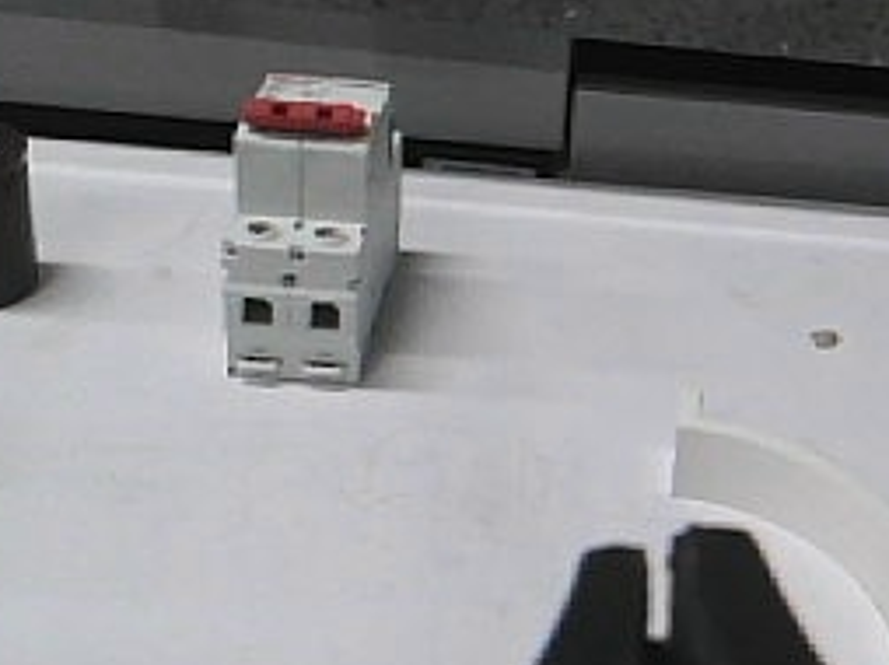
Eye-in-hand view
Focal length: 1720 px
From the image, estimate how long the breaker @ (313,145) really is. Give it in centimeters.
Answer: It comes to about 8.2 cm.
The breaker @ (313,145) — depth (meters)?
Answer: Its depth is about 0.453 m.
